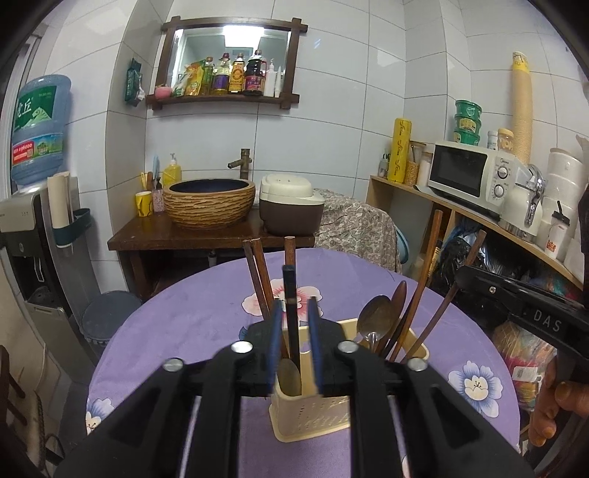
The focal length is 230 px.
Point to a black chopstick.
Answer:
(291, 313)

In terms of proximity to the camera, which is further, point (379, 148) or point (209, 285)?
point (379, 148)

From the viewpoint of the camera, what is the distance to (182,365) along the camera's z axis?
0.064m

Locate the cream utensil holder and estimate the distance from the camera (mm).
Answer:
(313,416), 163 mm

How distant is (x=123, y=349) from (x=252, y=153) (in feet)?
3.374

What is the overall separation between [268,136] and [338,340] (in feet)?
3.747

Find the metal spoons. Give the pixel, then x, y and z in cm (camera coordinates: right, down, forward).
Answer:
[376,316], at (7.8, 6.8, 20.3)

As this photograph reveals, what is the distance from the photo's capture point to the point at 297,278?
0.532 m

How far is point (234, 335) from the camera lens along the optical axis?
0.356 m

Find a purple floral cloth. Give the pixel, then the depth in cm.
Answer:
(191, 316), 37.7 cm

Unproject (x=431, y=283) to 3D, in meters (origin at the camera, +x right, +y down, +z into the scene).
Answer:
(0.561, 0.150, 0.806)

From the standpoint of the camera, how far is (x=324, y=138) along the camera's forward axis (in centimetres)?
111.6

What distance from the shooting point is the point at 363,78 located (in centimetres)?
99.4

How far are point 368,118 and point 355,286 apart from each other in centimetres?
106.8

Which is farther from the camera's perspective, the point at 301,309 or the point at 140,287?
the point at 140,287

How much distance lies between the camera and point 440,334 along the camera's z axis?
0.378 m

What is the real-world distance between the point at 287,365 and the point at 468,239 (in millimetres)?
839

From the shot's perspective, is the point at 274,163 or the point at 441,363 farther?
the point at 274,163

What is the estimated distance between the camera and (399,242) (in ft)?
3.530

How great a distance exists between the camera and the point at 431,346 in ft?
1.152

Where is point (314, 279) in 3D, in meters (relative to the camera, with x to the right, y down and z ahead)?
(0.046, 0.078, 0.530)
